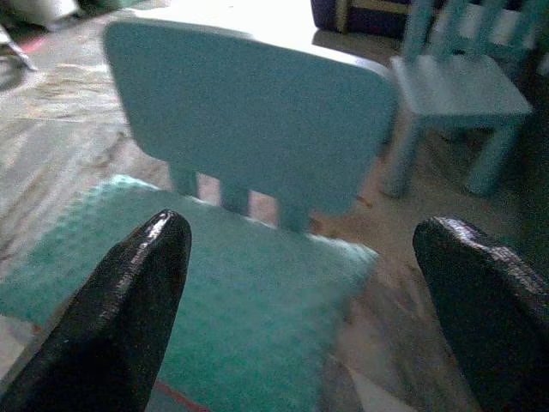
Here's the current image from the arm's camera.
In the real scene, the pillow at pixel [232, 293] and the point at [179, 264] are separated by 0.30 metres, point to point.
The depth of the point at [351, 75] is 0.33 metres.
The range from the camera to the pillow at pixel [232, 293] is 0.38 metres.
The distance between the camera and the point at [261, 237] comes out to 0.44 metres.
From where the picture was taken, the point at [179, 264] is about 0.09 metres away.
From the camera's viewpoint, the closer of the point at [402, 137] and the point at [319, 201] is the point at [319, 201].
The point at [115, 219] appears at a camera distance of 0.47 metres.
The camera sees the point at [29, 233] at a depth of 1.07 metres.
